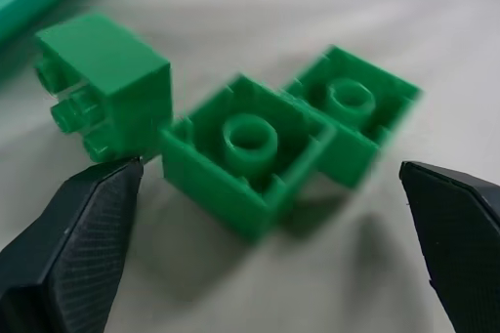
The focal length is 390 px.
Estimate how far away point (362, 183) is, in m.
0.12
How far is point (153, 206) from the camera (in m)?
0.11
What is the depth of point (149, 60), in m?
0.10
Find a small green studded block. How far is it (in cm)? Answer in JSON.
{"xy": [107, 78], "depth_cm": 9.7}
